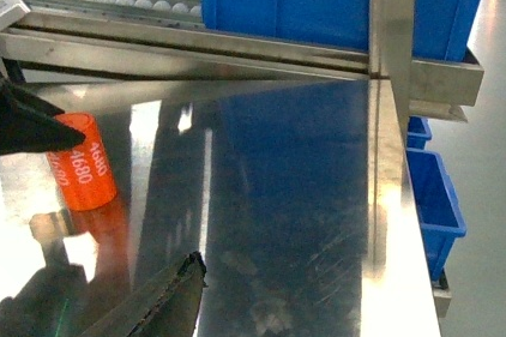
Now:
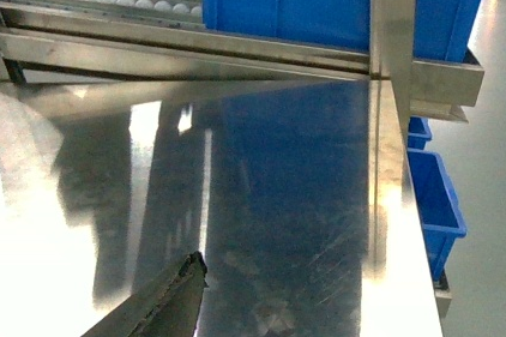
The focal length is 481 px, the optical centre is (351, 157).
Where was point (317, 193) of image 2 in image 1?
[315, 193]
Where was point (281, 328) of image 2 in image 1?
[278, 327]
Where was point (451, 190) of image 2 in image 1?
[451, 189]
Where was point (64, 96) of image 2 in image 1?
[63, 96]
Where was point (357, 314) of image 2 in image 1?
[356, 314]
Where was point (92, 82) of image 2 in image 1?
[92, 81]
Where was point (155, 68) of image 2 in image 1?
[154, 68]
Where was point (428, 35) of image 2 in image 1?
[428, 34]
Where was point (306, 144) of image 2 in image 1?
[305, 144]
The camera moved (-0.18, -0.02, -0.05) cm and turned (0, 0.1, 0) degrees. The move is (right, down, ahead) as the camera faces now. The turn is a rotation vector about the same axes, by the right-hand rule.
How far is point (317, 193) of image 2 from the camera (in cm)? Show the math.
Same point in image 1: (315, 193)
Lens distortion: small
With the camera's turn undone = (315, 193) rotated by (0, -0.1, 0) degrees = (314, 193)
Shift in x = 314 − 317 = -3 px, too small to triangulate
Estimated depth ≈ 48.8 cm
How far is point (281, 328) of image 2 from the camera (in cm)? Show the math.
Same point in image 1: (278, 327)
Lens distortion: small
With the camera's turn undone = (278, 327) rotated by (0, -0.1, 0) degrees = (277, 327)
Shift in x = 277 − 281 = -4 px, too small to triangulate
Estimated depth ≈ 34.2 cm
